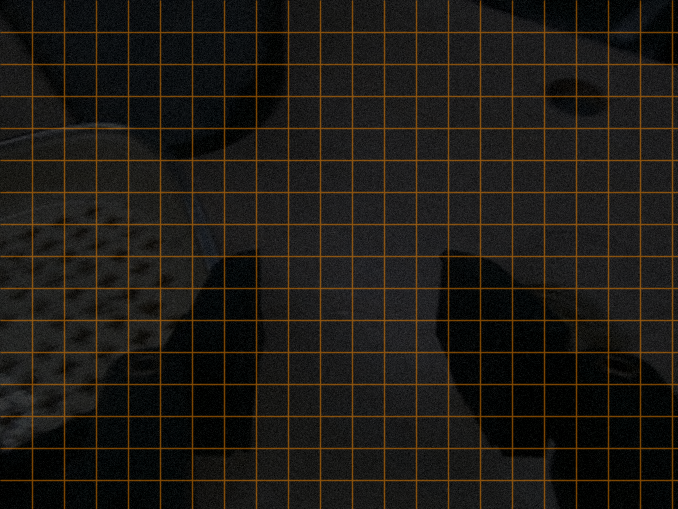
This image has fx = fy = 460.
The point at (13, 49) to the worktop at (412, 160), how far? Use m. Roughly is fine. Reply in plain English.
The vector from the point at (13, 49) to the worktop at (412, 160) has a length of 0.41 m.
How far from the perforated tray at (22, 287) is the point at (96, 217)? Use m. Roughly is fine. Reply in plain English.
The Euclidean distance from the point at (96, 217) to the perforated tray at (22, 287) measures 0.04 m.
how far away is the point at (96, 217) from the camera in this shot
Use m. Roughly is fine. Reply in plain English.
The camera depth at the point at (96, 217) is 0.18 m.
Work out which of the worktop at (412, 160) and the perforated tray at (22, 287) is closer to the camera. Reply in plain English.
Of the worktop at (412, 160) and the perforated tray at (22, 287), the one in front from the camera's view is the perforated tray.
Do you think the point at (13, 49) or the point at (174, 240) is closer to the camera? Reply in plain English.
When the point at (13, 49) and the point at (174, 240) are compared by distance to the camera, the closer is the point at (174, 240).
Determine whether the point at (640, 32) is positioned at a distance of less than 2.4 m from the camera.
Yes
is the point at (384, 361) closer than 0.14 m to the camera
No
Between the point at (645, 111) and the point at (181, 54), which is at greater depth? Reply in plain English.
When the point at (645, 111) and the point at (181, 54) are compared by camera distance, the farther is the point at (645, 111).
